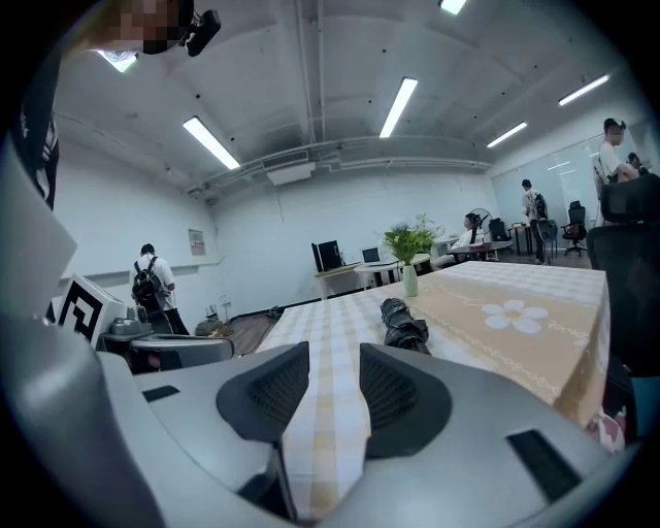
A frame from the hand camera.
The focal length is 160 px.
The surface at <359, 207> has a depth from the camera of 2.64 m.
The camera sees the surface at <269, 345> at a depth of 0.38 m.
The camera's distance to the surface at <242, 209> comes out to 2.59 m.
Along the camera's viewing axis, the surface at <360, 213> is 2.65 m out.
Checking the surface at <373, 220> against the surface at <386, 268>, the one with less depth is the surface at <386, 268>.
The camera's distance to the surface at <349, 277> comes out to 2.83 m.
